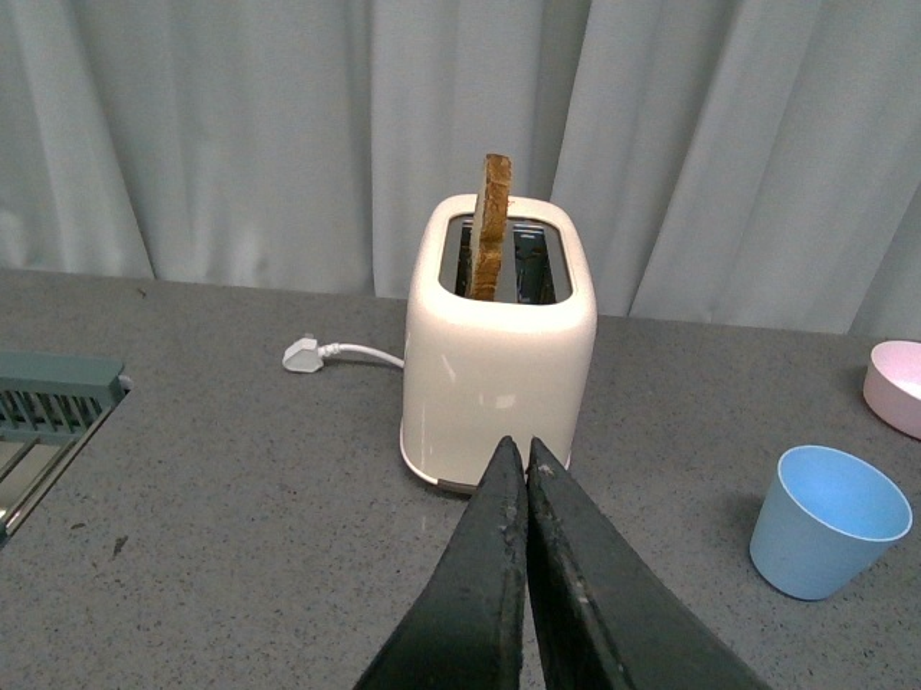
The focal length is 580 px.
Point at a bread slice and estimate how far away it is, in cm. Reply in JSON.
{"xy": [491, 214], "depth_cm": 34.5}
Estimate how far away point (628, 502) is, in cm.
45.2
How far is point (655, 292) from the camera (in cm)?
66.2
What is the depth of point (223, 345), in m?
0.593
